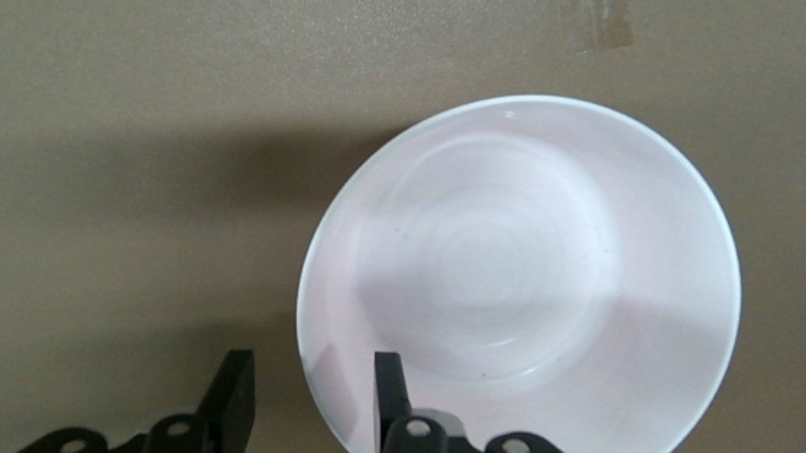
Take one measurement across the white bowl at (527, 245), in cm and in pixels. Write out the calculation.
Physical size: about 12.1 cm
Edge pixels: (303, 272), (740, 303)
Apparent size = sqrt((740 - 303)^2 + (303 - 272)^2) = 438 px
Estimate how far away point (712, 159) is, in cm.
19.1
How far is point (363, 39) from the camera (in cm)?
18.2
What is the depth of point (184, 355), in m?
0.197
